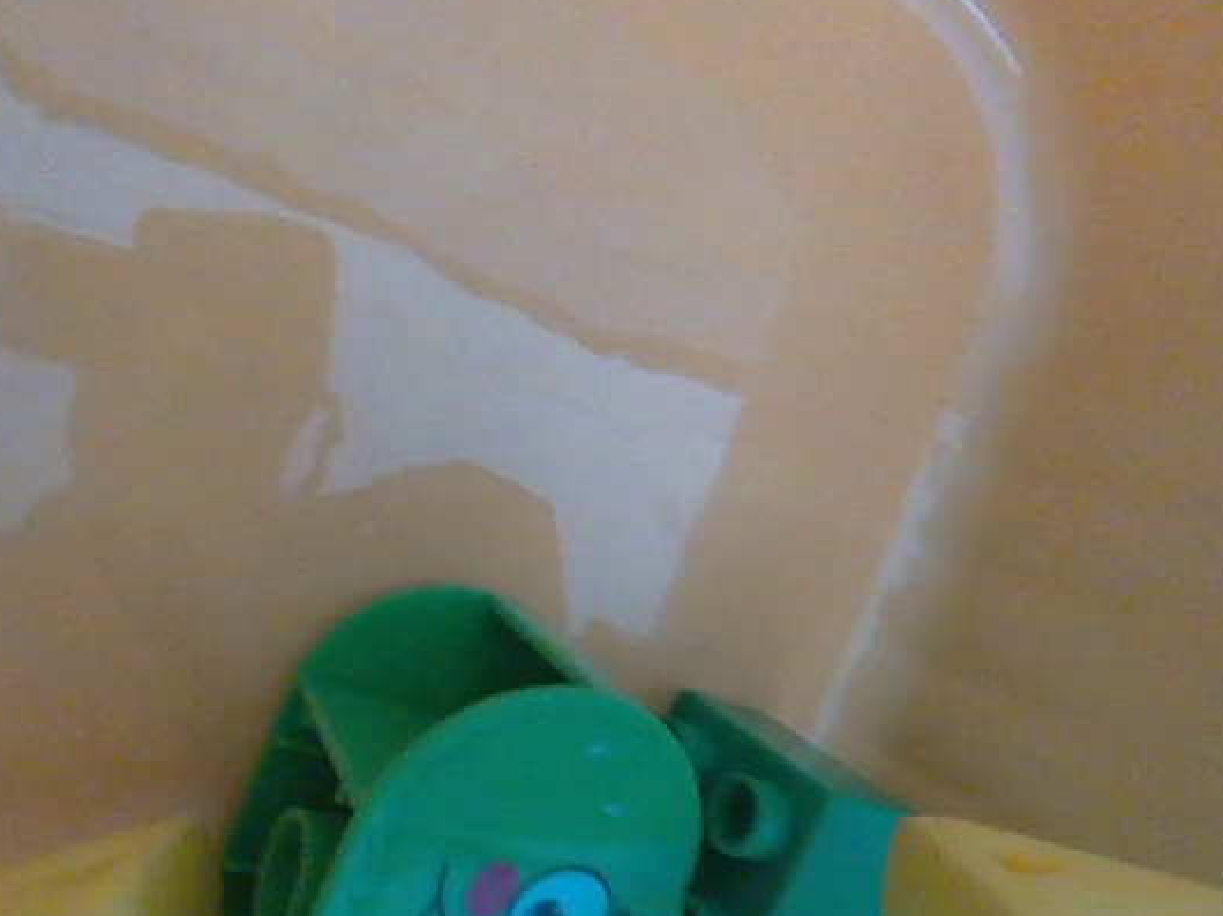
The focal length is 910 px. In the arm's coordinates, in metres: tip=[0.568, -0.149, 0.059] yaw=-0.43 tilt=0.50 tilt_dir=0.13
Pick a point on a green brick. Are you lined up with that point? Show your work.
Green brick: at (490, 894)
Where the gripper would land: (550, 867)
Gap right in the image ≈ -0.009 m
Gap up in the image ≈ 0.003 m
Image right, in the arm's axes = (cos(yaw), sin(yaw)) = (cos(-0.43), sin(-0.43)) = (0.909, -0.417)
Image up, in the arm's axes = (-sin(yaw), cos(yaw)) = (0.417, 0.909)
Move = gap right × image right + gap up × image up = -0.009 × (0.909, -0.417) + 0.003 × (0.417, 0.909) = (-0.007, 0.006) m
Target = tip + move = (0.568, -0.149) + (-0.007, 0.006) = (0.561, -0.143) m
Distance to move = √((-0.007)² + 0.006²) = 0.009 m
Lined up (within 0.02 m)? 0.009 < 0.02, so yes
